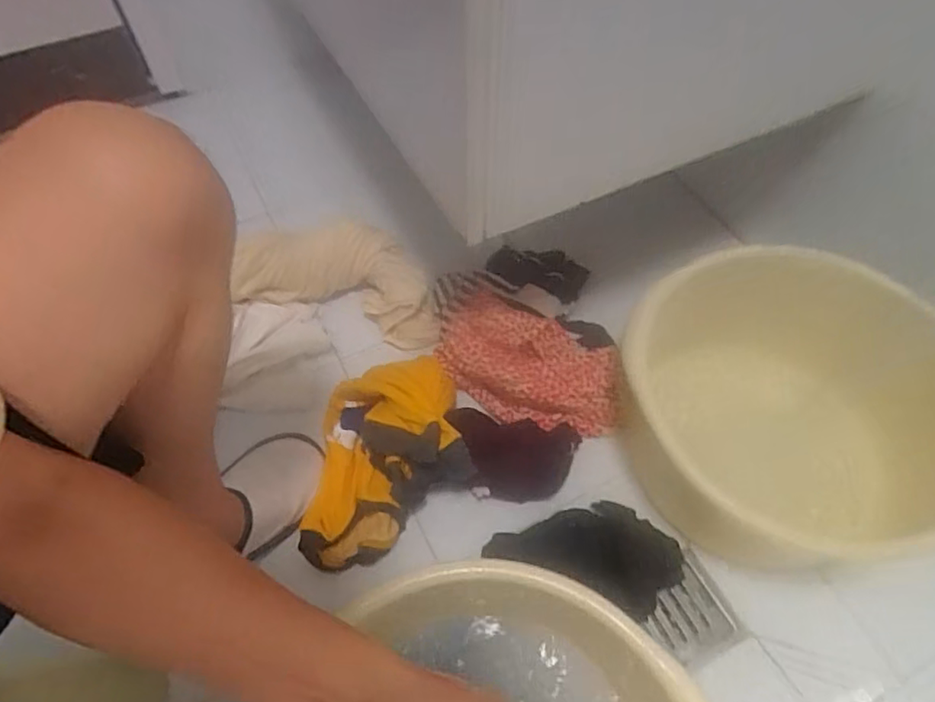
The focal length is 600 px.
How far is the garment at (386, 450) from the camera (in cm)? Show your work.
Edges: (374, 366), (372, 563)
Real size ≈ 21.4 cm
Size in pixels = √((374 − 372)² + (563 − 366)²) = 197 px
Distance from the camera = focal length × real size / size in pixels = 600 × 21.4 / 197 = 65.2 cm
